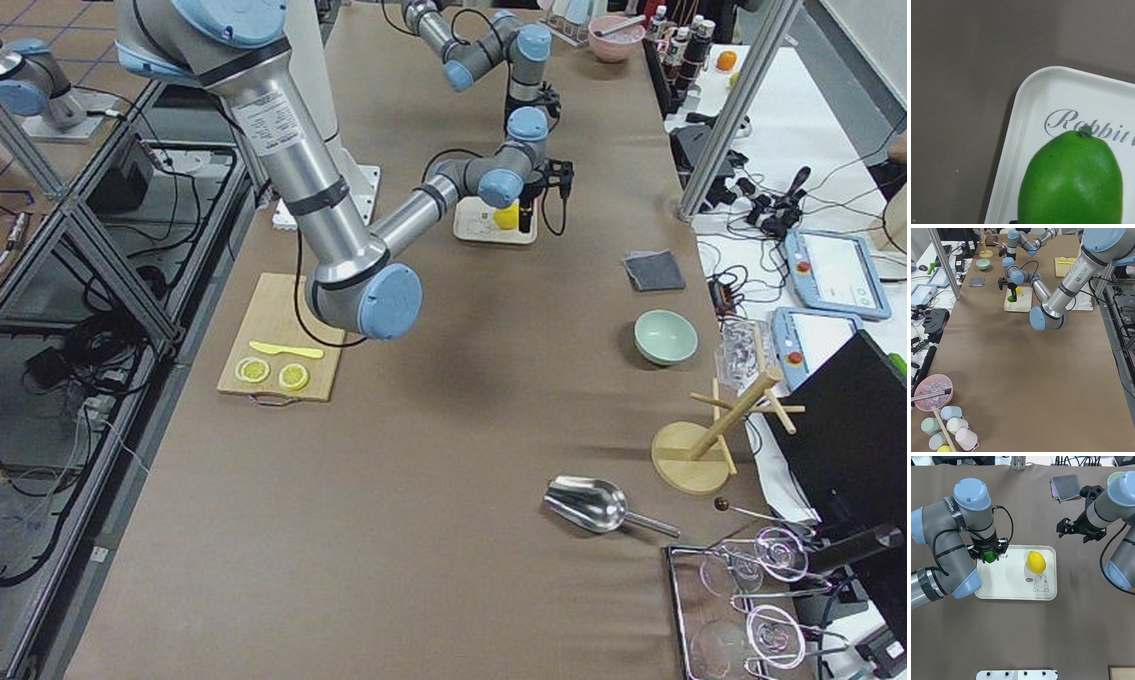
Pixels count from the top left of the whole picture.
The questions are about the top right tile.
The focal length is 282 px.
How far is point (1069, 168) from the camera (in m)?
0.134
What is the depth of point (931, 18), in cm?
24.0
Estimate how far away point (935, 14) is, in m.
0.240
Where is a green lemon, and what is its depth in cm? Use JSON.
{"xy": [1072, 178], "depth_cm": 13.2}
